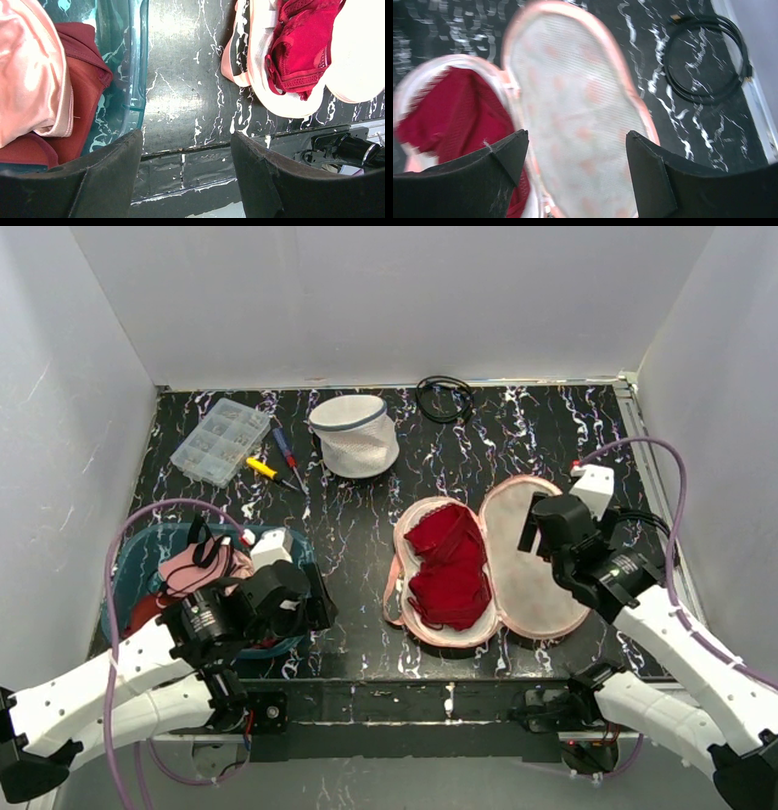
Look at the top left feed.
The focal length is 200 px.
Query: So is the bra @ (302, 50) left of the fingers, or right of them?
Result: right
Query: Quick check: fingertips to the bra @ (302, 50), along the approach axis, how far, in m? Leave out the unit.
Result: 0.176
